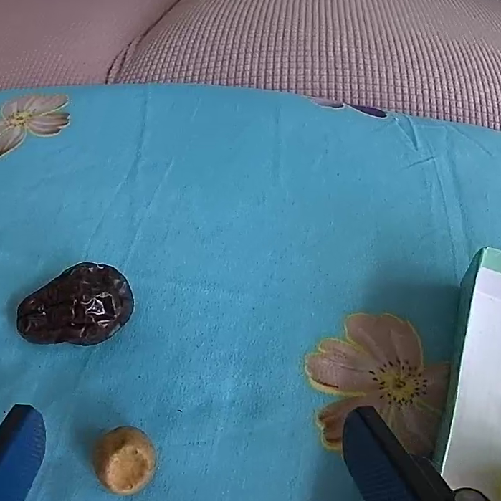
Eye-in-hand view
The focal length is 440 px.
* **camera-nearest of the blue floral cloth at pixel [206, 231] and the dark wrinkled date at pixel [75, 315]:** The dark wrinkled date.
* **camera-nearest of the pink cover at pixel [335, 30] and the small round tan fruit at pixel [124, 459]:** The small round tan fruit.
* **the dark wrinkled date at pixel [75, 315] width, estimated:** 37 millimeters.
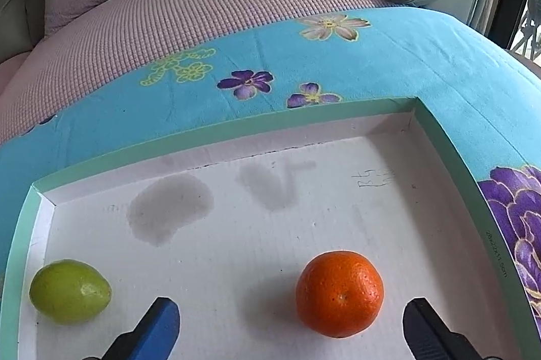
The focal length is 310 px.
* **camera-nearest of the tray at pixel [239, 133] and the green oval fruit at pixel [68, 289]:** The green oval fruit.
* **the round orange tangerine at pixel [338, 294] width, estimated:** 39 millimeters.
